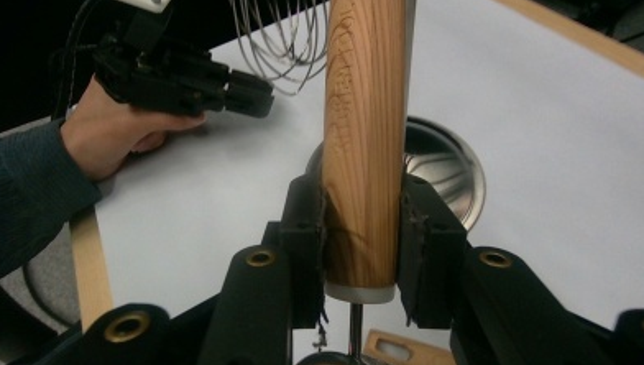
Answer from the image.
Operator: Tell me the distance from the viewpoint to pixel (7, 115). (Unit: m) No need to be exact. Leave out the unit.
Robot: 1.11
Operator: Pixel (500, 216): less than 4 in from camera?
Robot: No
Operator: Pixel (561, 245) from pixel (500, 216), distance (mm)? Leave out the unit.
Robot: 44
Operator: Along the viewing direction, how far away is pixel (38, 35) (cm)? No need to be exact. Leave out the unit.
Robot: 102
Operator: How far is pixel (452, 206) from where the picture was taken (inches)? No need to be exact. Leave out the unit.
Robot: 11
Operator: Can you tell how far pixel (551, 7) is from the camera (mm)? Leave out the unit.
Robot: 1394
